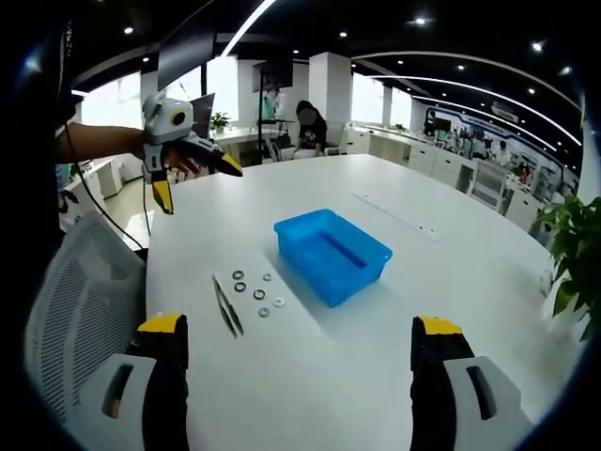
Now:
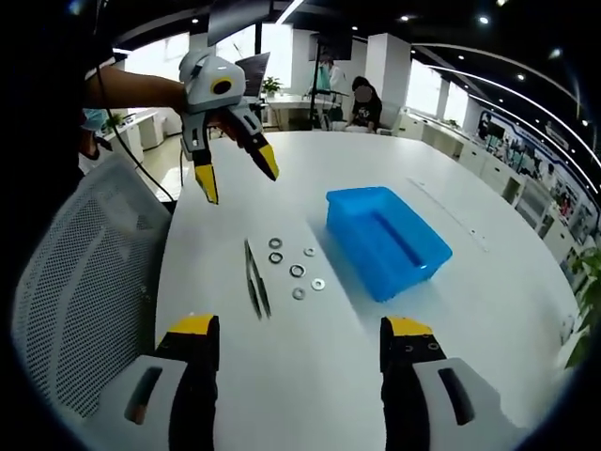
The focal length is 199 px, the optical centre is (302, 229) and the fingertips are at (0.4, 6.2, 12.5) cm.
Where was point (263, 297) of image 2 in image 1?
[235, 319]
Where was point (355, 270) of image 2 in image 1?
[309, 284]
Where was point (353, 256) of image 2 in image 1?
[305, 274]
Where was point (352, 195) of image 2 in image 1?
[297, 222]
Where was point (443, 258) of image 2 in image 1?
[385, 259]
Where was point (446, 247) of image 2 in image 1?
[386, 249]
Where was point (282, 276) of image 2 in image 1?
[247, 301]
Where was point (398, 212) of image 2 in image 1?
[340, 228]
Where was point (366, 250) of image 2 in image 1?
[314, 267]
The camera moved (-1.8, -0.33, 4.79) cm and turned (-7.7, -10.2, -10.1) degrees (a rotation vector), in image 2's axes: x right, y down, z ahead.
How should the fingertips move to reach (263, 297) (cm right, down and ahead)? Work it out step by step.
In image 1: (235, 319)
Lens distortion: too large to triangulate
Estimated depth ≈ 21.1 cm
Right of the camera ≈ -4.3 cm
Down from the camera ≈ 7.5 cm
Offset = (right, down, depth) − fingertips = (-4.3, 7.5, 21.1) − (0.4, 6.2, 12.5) = (-4.7, 1.3, 8.6) cm
Between the fingers? no
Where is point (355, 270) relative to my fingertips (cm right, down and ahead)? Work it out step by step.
In image 1: (309, 284)
Lens distortion: too large to triangulate
Estimated depth ≈ 24.8 cm
Right of the camera ≈ 6.9 cm
Down from the camera ≈ 5.2 cm
Offset = (right, down, depth) − fingertips = (6.9, 5.2, 24.8) − (0.4, 6.2, 12.5) = (6.5, -1.0, 12.3) cm
Between the fingers? no
